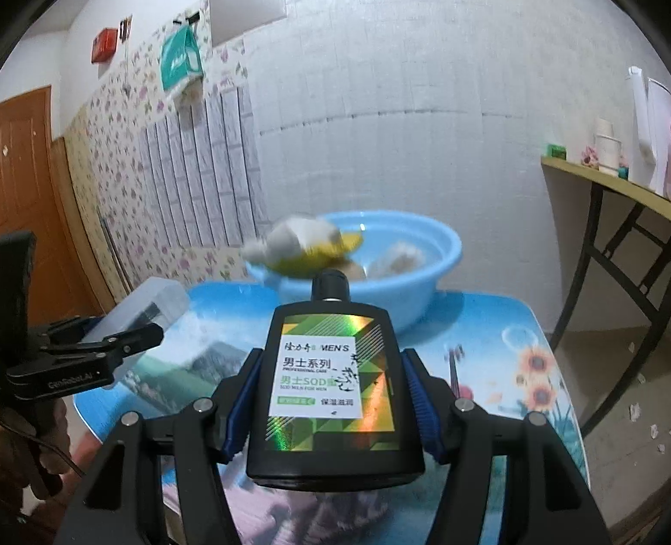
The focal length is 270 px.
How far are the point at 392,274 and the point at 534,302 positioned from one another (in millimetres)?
843

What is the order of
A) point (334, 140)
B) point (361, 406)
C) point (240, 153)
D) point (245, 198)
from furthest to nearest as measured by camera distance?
point (245, 198) > point (240, 153) > point (334, 140) > point (361, 406)

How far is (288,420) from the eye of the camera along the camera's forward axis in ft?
0.26

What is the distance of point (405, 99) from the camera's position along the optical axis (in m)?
0.59

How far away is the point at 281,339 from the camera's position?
108 mm

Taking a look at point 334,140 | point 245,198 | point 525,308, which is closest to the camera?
point 525,308

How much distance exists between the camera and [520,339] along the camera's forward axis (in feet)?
0.79

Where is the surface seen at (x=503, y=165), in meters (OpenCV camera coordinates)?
(0.476, -0.308, 0.599)

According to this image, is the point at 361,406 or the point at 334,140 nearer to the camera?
the point at 361,406

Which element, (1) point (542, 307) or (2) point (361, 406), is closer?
(2) point (361, 406)

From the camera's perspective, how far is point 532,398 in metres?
0.17

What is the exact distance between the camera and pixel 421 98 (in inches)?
22.82

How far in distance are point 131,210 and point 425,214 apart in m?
1.34

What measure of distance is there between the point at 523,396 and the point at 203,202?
106.8cm

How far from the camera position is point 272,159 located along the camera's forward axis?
0.77m

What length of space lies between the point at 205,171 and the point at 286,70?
0.46m

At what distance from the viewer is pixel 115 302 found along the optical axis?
1494 mm

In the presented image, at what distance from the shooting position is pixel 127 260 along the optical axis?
1.22 meters

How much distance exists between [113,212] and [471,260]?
1739 millimetres

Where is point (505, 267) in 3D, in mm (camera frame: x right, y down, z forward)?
(553, -20, 733)

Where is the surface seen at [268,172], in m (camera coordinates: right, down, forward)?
(-0.214, -0.325, 0.794)

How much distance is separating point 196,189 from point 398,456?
1059 mm

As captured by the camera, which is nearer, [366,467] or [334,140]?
[366,467]
